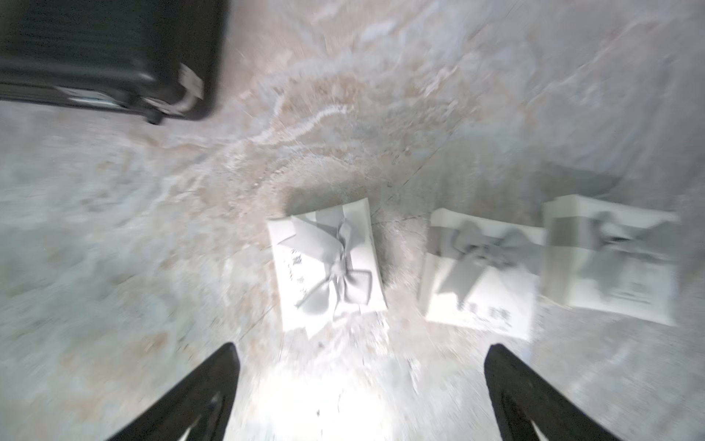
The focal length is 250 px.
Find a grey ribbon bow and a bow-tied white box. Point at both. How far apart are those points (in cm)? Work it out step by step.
Grey ribbon bow: pixel (508, 251), depth: about 17.4 cm
Bow-tied white box: pixel (326, 271), depth: about 18.0 cm
Difference in the image plane: about 12.8 cm
Depth difference = 18.0 - 17.4 = 0.6 cm
Distance = sqrt(difference in the image plane^2 + depth difference^2) = sqrt(12.8^2 + 0.6^2) = 12.8 cm
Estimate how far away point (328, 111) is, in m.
0.223
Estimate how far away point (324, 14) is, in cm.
23.0
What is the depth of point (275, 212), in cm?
21.5
